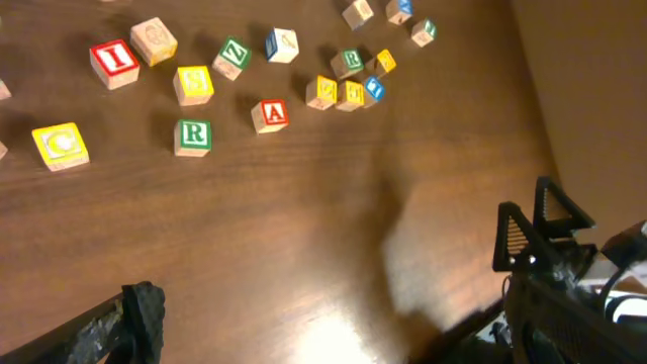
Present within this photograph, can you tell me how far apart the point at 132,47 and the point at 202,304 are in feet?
0.916

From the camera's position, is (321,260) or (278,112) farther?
(321,260)

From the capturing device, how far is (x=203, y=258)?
347mm

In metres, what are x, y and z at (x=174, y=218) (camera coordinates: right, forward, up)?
(-0.154, 0.337, -0.037)

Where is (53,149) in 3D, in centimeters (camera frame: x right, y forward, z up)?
(-22.3, 26.8, 2.8)

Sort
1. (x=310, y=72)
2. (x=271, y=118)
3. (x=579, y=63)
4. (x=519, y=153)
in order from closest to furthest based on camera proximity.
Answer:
(x=271, y=118) → (x=310, y=72) → (x=519, y=153) → (x=579, y=63)

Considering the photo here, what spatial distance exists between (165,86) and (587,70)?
0.983 meters

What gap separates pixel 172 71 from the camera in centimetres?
36.2

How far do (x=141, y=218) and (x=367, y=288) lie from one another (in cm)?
29.9

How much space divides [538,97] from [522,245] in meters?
0.715

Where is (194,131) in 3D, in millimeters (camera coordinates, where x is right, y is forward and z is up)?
(-132, 334, 52)

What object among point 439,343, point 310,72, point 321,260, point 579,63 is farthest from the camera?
point 579,63

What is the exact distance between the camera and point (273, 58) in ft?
1.402

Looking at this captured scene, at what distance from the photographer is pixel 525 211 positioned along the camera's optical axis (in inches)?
29.38

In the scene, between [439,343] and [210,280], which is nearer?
[210,280]

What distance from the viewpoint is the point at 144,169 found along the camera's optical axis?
0.329m

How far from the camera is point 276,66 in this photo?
0.439 metres

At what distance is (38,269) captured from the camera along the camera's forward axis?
273 millimetres

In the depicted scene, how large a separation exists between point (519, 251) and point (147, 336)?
1.286 ft

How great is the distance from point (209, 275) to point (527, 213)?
71.2 centimetres

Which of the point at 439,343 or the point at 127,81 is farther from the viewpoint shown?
the point at 439,343

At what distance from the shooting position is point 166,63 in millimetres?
359

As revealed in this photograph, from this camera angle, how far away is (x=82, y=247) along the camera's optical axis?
0.954 feet
